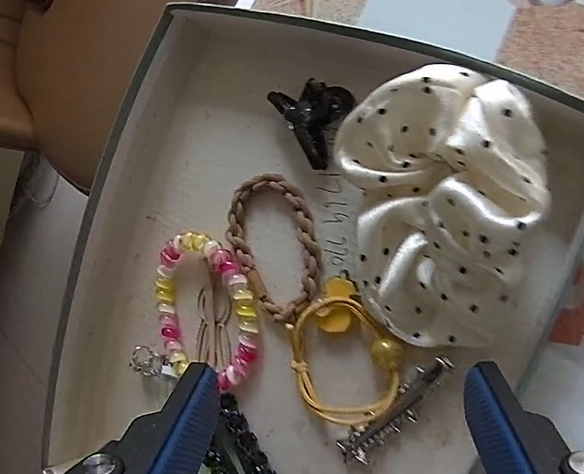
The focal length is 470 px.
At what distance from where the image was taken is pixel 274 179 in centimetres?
20.3

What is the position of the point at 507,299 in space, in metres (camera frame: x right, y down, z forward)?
(0.068, 0.019, 0.136)

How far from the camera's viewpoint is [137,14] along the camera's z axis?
0.458 metres

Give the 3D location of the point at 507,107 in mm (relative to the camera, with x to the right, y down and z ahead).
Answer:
(59, -37, 119)

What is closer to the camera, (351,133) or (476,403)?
(476,403)

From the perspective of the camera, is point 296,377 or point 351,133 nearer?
point 351,133

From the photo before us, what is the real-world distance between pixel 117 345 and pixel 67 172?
1.077 feet

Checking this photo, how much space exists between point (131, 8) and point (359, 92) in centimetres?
39.7

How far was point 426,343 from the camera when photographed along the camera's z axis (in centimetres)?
16.9

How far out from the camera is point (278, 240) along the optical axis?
0.208 meters

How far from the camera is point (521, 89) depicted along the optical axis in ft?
0.459

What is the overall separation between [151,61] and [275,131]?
0.251 feet

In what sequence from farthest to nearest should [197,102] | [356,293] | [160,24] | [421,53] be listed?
[197,102], [160,24], [356,293], [421,53]

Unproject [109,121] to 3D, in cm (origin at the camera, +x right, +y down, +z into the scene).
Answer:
(-19.4, -12.1, 46.3)

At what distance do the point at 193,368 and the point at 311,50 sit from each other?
14.6 cm

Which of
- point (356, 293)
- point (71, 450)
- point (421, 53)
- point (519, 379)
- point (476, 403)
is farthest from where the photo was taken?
point (71, 450)

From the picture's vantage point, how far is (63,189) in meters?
1.213

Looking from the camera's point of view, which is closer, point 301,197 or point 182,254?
point 301,197

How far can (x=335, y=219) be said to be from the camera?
19.6 cm

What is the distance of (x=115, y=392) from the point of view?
0.849ft

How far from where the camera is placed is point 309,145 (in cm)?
18.9

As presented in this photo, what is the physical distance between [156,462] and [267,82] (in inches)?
7.12

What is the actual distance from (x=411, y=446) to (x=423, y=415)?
15 millimetres
